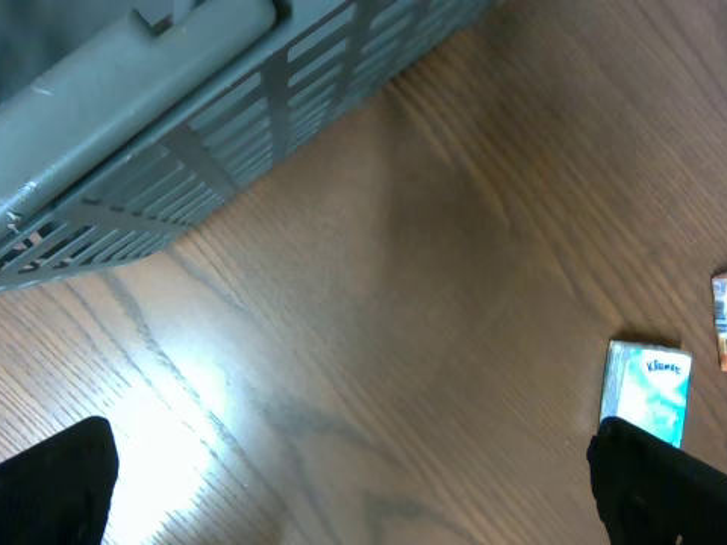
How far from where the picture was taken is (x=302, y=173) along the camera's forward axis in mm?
352

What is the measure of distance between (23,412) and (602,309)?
0.423 m

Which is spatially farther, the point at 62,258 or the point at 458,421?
the point at 458,421

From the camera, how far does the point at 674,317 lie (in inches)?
15.21

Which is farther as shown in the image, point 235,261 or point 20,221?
point 235,261

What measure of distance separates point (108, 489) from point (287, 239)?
263mm

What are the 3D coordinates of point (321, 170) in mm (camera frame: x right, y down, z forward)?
(-30, -74, 354)

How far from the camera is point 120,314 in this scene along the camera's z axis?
33.5cm

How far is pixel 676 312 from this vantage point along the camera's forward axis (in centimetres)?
38.7

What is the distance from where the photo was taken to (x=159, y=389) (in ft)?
1.108

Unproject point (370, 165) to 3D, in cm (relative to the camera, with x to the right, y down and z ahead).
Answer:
(0.5, -7.8, 35.9)

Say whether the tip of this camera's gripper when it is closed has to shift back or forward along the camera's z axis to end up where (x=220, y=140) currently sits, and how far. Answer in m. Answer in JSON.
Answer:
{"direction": "forward", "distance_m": 0.083}

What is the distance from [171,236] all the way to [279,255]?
0.243 ft

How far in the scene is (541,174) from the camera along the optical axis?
375mm

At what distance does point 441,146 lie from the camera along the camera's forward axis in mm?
366

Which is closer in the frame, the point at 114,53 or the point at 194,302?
the point at 114,53

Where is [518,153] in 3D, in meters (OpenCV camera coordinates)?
(0.116, -0.089, 0.373)

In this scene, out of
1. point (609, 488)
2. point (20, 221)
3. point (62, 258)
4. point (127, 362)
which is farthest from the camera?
point (127, 362)

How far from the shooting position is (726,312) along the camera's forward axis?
37.5 centimetres

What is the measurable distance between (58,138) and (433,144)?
0.292m

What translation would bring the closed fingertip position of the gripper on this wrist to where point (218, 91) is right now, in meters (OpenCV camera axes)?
(-0.034, -0.081, 0.030)

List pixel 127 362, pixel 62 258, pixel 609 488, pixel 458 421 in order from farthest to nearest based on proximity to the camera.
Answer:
1. pixel 458 421
2. pixel 127 362
3. pixel 62 258
4. pixel 609 488

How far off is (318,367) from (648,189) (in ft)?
0.944

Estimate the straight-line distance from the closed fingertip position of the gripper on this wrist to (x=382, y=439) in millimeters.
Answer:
277

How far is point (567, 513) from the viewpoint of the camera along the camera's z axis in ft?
1.224

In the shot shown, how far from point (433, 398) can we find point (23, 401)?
287mm

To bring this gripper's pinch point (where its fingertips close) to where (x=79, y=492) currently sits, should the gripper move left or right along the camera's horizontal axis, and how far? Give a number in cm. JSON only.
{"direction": "left", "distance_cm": 4.7}
